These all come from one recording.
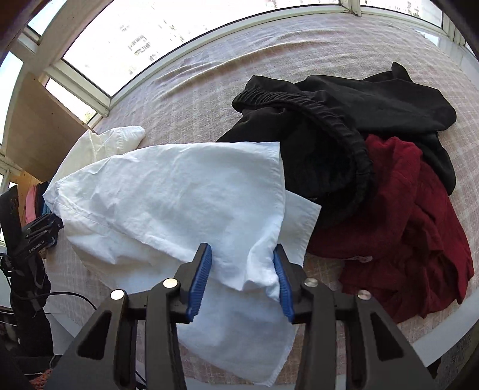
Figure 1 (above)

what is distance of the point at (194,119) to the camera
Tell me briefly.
Somewhere near 10.5 in.
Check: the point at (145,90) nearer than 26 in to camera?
Yep.
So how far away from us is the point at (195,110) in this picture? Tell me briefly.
Roughly 10.8 in.
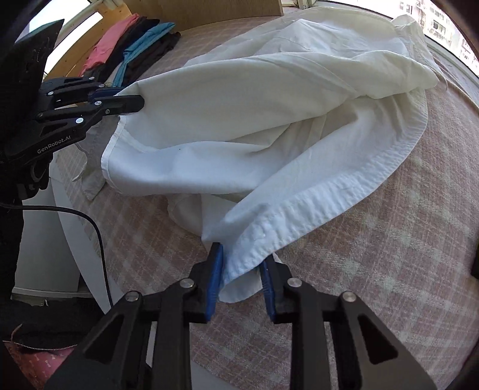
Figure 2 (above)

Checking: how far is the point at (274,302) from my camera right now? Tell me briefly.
About 2.5 in from the camera.
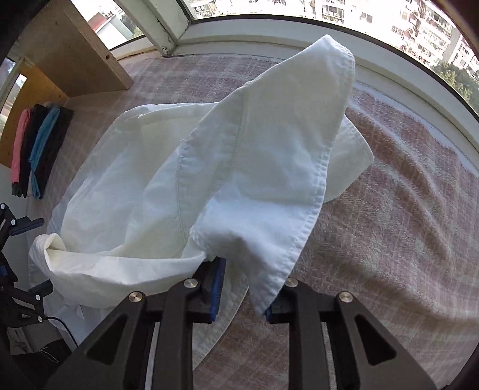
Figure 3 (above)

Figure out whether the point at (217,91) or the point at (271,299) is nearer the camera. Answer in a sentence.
The point at (271,299) is closer.
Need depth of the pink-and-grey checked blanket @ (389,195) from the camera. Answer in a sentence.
That's 4.2 in.
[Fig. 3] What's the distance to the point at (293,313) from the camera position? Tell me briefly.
About 2.4 in.
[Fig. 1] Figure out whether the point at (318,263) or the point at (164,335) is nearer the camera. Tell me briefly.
The point at (164,335), I think.
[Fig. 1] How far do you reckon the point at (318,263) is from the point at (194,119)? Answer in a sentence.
It comes to 10.3 in.
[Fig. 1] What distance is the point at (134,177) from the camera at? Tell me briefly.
5.5 in, roughly.
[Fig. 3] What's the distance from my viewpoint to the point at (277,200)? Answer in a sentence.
The camera is 3.5 in from the point at (277,200).
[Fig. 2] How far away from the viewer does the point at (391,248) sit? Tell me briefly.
4.5 in, roughly.
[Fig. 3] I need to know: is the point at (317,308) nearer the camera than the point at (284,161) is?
Yep.
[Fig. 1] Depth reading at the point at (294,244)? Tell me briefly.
4.4 in from the camera.
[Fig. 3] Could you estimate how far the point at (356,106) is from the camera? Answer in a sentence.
It's roughly 4.9 in from the lens.
